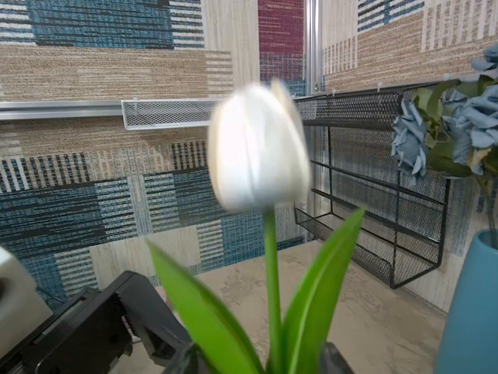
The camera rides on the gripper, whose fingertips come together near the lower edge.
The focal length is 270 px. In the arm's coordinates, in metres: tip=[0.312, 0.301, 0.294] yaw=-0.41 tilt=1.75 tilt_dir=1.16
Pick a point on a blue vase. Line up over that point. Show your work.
Blue vase: at (490, 359)
Spot straight below the gripper: (254, 362)
Error right in the image ~ 0.251 m
Error up in the image ~ 0.163 m
Image right, in the arm's axes = (cos(yaw), sin(yaw)) = (cos(-0.41), sin(-0.41)) = (0.917, -0.399)
Image up, in the arm's axes = (-sin(yaw), cos(yaw)) = (0.399, 0.917)
Move = error right * image right + error up * image up = 0.251 * (0.917, -0.399) + 0.163 * (0.399, 0.917) = (0.295, 0.049) m
Goal = tip + move = (0.312, 0.301) + (0.295, 0.049) = (0.607, 0.350) m
Length of the move = sqrt(0.295**2 + 0.049**2) = 0.299 m
Already lined up (within 0.02 m)? 0.299 >= 0.02, so no
